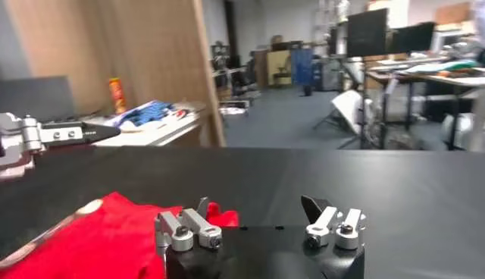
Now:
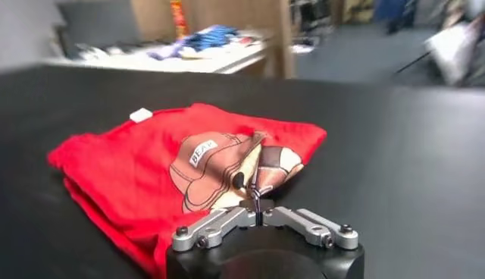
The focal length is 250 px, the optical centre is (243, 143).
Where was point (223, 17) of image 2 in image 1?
[159, 90]
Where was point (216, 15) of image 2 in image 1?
[152, 89]
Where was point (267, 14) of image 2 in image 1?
[199, 88]
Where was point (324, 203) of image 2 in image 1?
hidden
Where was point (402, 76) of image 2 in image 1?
[318, 132]
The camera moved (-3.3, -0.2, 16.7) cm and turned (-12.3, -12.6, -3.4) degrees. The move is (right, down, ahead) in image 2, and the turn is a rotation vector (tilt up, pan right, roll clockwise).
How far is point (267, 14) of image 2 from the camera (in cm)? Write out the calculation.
Match in image 1: (199, 88)
Lens distortion: small
With the camera's turn undone = (199, 88) rotated by (12.3, 12.6, 3.4) degrees = (259, 28)
Disparity in y = 28 - 14 = 14 px
Pixels from centre = 28 - 143 = -115 px
Depth = (focal length * move down - pixels from centre * move ahead) / disparity = (250 * (-0.2) - (-115) * 16.7) / 14 = (-50 - (-1920.5)) / 14 = 1870.5 / 14 = 133.6 cm
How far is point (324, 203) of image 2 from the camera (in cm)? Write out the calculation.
Match in image 1: hidden, so can't triangulate
Depth ≈ 21.9 cm
